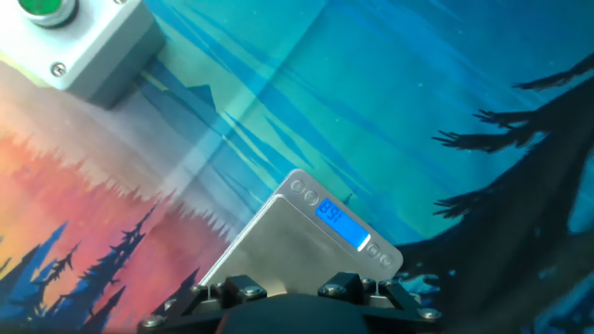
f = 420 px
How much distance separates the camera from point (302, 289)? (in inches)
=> about 11.5 inches
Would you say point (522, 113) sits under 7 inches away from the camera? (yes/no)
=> no
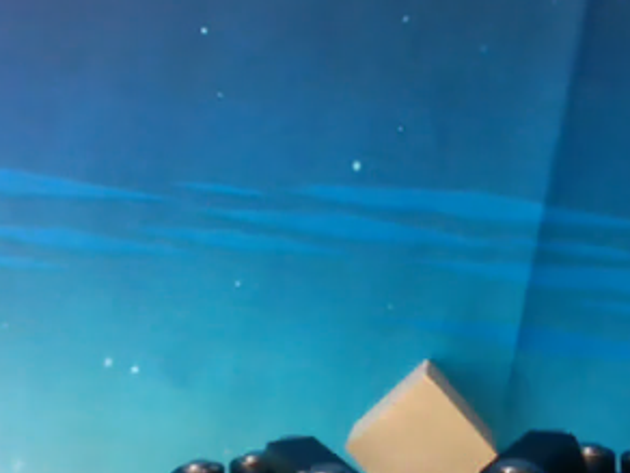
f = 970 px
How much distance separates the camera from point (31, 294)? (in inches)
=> about 12.0 inches
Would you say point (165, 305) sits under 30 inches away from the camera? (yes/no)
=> yes
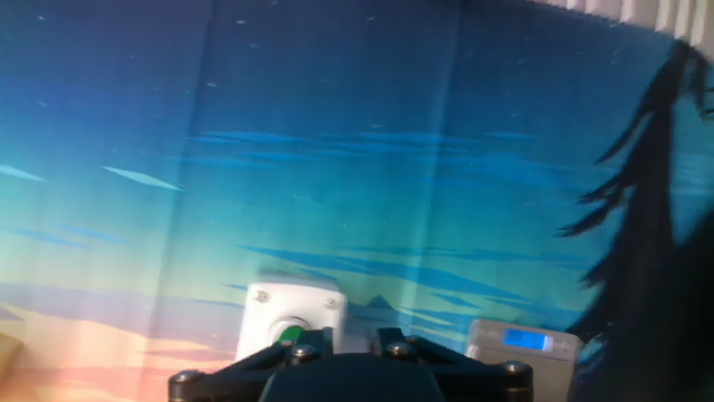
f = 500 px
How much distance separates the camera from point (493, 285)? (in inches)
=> about 17.9 inches
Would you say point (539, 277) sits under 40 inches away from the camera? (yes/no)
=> yes
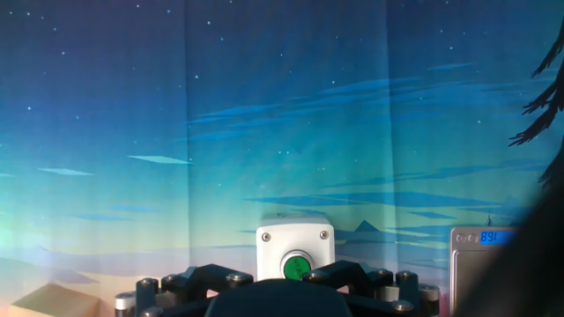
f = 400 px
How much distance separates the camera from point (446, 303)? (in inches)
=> about 16.2 inches
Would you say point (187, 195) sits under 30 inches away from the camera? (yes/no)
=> yes
